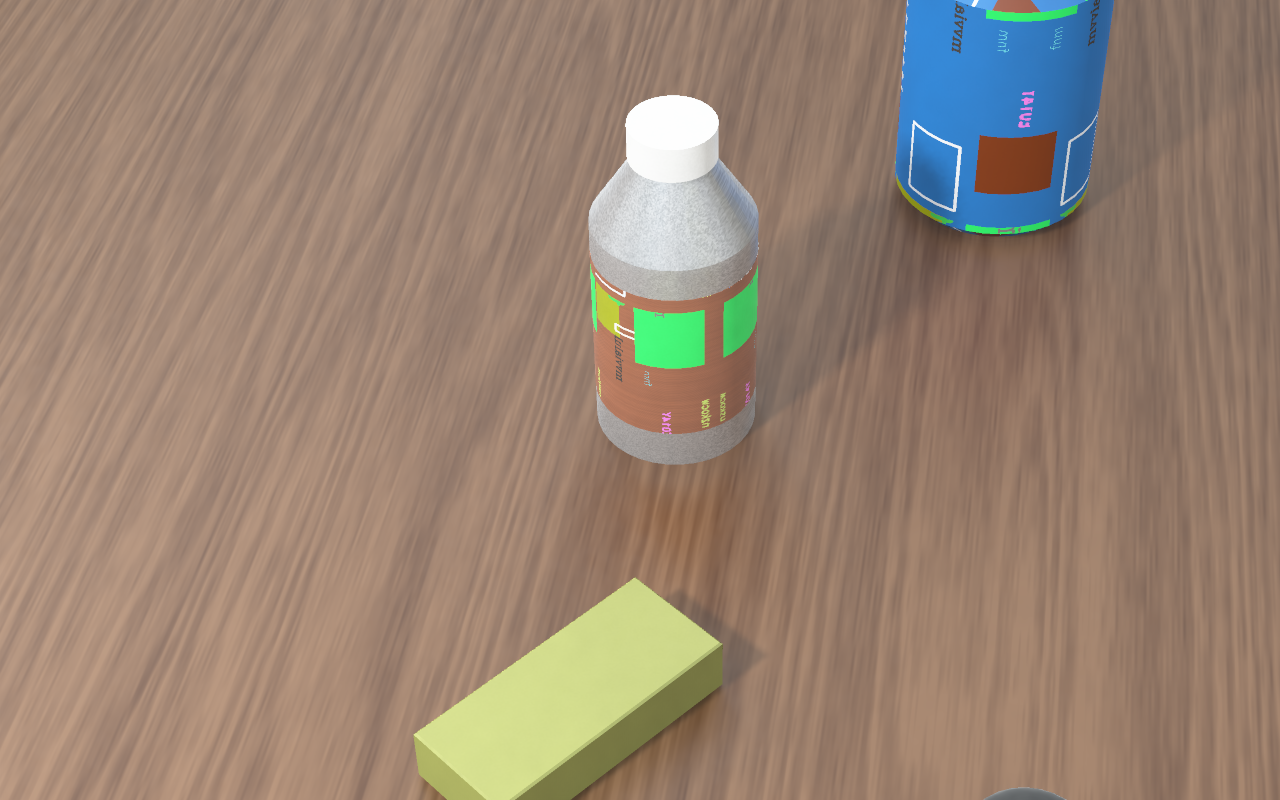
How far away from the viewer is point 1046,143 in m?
0.849

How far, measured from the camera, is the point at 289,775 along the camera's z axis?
2.289 ft

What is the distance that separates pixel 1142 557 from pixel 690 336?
0.169 metres

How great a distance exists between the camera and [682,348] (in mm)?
757

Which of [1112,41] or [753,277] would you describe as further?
[1112,41]

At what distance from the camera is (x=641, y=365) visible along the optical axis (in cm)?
76.6

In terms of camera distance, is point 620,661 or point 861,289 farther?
point 861,289

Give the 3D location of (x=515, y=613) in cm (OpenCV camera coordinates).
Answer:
(-4.1, 7.0, 74.5)

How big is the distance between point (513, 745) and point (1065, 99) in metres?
0.332

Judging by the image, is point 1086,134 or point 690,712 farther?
point 1086,134

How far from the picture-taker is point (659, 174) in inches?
28.57

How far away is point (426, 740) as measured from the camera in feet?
2.231

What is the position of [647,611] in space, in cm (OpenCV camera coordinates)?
(0.2, 6.7, 71.6)

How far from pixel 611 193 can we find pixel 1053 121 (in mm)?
194

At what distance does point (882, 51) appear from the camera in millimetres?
979

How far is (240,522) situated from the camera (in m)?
0.778

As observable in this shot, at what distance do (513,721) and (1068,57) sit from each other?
1.074ft

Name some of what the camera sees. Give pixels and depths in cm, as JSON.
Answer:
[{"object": "bottle", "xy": [674, 290], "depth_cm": 74.0}]
